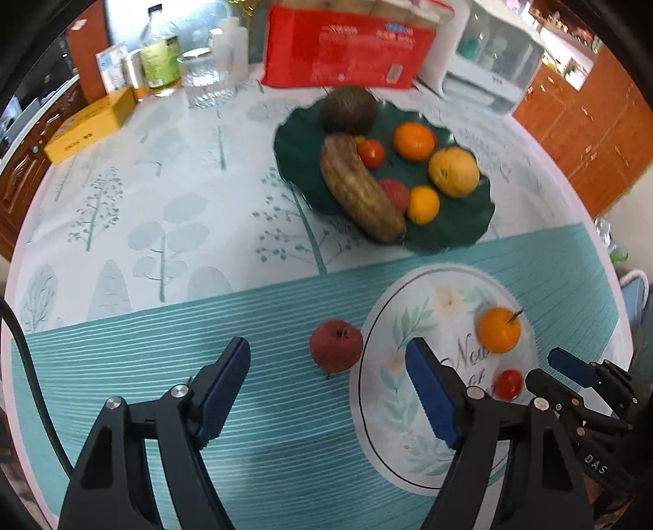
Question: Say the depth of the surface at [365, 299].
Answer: 7 in

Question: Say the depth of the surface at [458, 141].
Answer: 12 in

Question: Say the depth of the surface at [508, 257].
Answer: 9 in

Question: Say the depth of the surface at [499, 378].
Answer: 6 in

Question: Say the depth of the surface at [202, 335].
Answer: 6 in

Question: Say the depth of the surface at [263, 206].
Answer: 8 in

